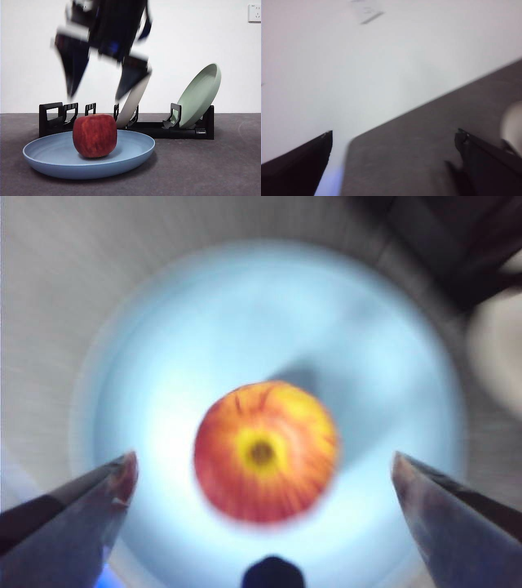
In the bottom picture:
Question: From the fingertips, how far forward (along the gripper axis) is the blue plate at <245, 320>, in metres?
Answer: 0.097

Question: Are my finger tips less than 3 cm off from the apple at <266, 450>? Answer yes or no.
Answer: Yes.

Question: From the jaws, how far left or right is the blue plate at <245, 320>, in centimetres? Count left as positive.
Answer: 1.3

